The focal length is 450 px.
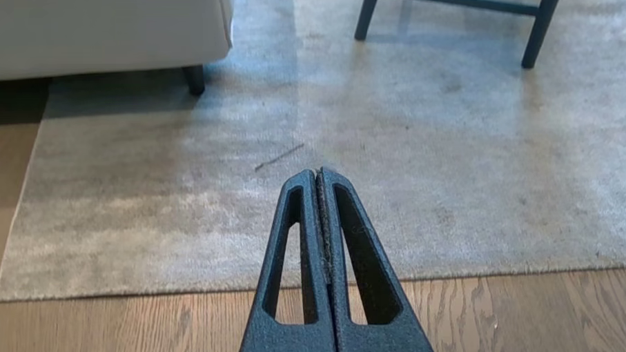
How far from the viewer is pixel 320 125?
919mm

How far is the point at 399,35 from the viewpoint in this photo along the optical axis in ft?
3.501

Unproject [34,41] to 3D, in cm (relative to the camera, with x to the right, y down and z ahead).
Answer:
(-47.3, -22.8, 73.5)

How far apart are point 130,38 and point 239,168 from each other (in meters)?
0.298

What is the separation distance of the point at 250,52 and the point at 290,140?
270mm

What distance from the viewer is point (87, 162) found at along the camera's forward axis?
858 millimetres

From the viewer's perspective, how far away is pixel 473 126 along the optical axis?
924mm

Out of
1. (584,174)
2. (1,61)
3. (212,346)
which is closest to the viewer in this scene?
(212,346)

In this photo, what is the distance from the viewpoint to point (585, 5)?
1128 mm

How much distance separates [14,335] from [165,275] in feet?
0.865

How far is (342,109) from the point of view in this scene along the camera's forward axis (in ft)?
3.093

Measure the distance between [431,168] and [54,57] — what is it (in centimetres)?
71.5

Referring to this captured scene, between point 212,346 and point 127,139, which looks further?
point 127,139

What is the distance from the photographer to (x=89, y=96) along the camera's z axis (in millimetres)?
952

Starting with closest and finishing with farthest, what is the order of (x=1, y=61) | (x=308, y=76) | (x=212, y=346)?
(x=212, y=346) < (x=1, y=61) < (x=308, y=76)

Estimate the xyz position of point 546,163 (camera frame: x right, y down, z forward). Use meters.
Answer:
(0.441, -0.021, 0.880)

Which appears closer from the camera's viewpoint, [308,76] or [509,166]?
[509,166]

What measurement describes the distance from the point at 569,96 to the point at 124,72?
95.6 cm

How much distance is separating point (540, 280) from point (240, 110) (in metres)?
0.640

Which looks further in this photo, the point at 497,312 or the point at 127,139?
the point at 127,139

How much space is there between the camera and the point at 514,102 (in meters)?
0.960

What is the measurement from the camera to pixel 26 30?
712 millimetres

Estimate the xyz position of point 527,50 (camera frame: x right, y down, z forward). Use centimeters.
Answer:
(44.9, -26.3, 98.8)
